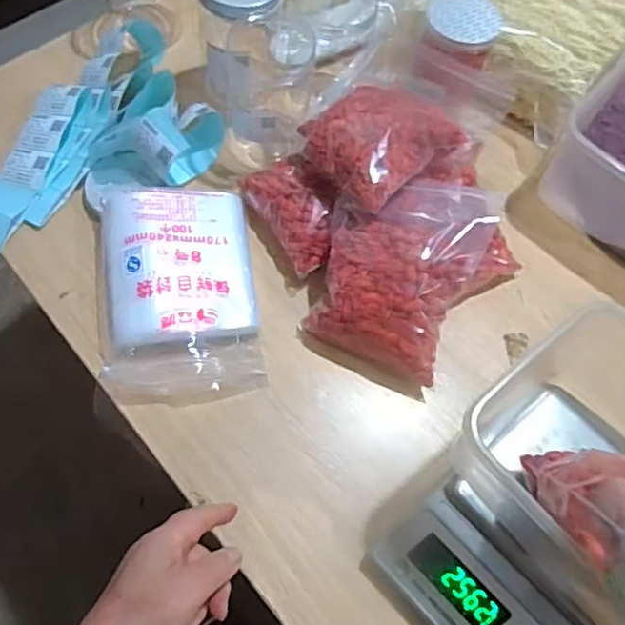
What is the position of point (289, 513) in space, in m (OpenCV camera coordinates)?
(-0.027, 0.196, 0.599)

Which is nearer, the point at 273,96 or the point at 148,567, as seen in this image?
the point at 148,567

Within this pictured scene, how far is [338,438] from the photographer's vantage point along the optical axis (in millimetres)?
636

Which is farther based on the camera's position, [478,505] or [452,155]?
[452,155]

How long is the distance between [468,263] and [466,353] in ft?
0.367

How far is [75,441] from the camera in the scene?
1366 mm

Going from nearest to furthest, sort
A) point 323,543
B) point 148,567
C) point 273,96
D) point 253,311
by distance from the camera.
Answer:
point 148,567 → point 323,543 → point 253,311 → point 273,96

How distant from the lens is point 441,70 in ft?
2.372

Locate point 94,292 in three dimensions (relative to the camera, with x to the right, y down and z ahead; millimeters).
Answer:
(-249, -22, 671)

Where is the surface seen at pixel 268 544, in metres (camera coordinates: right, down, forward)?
(-0.046, 0.222, 0.583)

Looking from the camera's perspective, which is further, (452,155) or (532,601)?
(452,155)

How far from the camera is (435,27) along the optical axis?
696 millimetres

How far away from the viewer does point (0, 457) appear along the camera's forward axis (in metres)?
1.309

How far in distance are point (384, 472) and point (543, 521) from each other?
185 mm

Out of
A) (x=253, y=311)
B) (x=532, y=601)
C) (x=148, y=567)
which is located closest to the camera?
(x=148, y=567)

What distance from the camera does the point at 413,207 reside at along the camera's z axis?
67.8cm

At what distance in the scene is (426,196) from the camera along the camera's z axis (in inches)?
27.18

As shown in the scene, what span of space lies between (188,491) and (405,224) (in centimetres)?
34.9

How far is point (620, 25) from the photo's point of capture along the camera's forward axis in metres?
0.826

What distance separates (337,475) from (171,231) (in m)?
0.311

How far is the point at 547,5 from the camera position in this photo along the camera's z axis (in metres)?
0.826

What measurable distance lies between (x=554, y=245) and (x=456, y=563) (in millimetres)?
400

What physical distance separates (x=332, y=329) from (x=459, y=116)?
33.4cm
